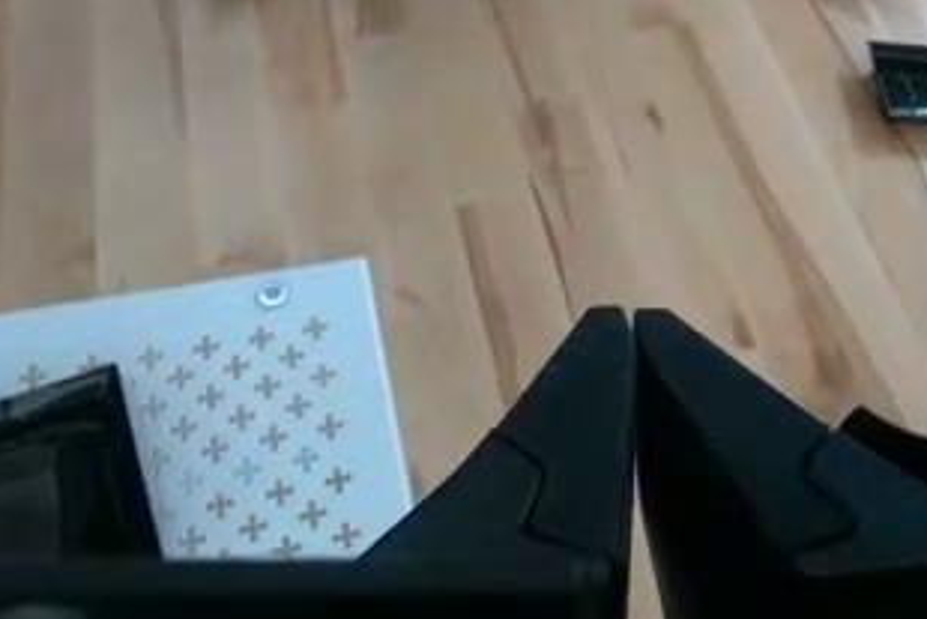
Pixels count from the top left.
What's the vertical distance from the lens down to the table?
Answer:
Approx. 427 mm
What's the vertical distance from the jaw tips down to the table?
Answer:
Approx. 330 mm
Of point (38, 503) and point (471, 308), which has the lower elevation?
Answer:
Point (471, 308)
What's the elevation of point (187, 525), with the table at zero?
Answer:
Approx. 153 mm
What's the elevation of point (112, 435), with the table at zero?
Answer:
Approx. 165 mm
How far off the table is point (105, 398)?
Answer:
Approx. 166 mm
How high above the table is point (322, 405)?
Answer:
Approx. 154 mm
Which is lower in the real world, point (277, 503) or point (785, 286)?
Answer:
Point (785, 286)
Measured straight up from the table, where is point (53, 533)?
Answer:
Approx. 164 mm
